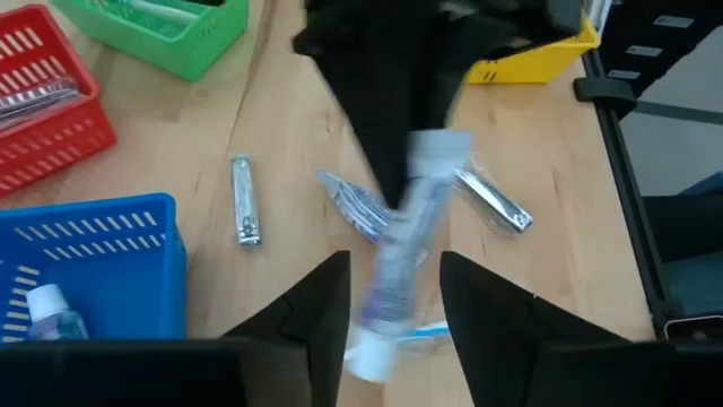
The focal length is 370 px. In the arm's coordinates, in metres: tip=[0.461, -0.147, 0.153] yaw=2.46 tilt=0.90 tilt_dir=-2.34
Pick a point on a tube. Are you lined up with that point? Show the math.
Tube: at (402, 254)
Going straight down, the gripper lands at: (382, 302)
Gap right in the picture ≈ 0.007 m
Gap up in the picture ≈ 0.015 m
Picture right, in the arm's axes = (cos(yaw), sin(yaw)) = (cos(2.46), sin(2.46)) = (-0.777, 0.630)
Picture up, in the arm's axes = (-sin(yaw), cos(yaw)) = (-0.630, -0.777)
Move = gap right * picture right + gap up * picture up = 0.007 * (-0.777, 0.630) + 0.015 * (-0.630, -0.777) = (-0.015, -0.007) m
New position = tip + move = (0.461, -0.147) + (-0.015, -0.007) = (0.446, -0.154) m
Length of the move = sqrt((-0.015)^2 + (-0.007)^2) = 0.017 m
Lined up (within 0.02 m)? 0.017 < 0.02, so yes
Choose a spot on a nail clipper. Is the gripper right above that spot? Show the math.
Nail clipper: at (244, 215)
Going straight down, the gripper lands at: (382, 302)
Gap right in the picture ≈ -0.082 m
Gap up in the picture ≈ 0.090 m
Picture right, in the arm's axes = (cos(yaw), sin(yaw)) = (cos(2.46), sin(2.46)) = (-0.777, 0.630)
Picture up, in the arm's axes = (-sin(yaw), cos(yaw)) = (-0.630, -0.777)
Move = gap right * picture right + gap up * picture up = -0.082 * (-0.777, 0.630) + 0.090 * (-0.630, -0.777) = (0.007, -0.122) m
New position = tip + move = (0.461, -0.147) + (0.007, -0.122) = (0.468, -0.269) m
Length of the move = sqrt(0.007^2 + (-0.122)^2) = 0.122 m
Lined up (within 0.02 m)? 0.122 >= 0.02, so no
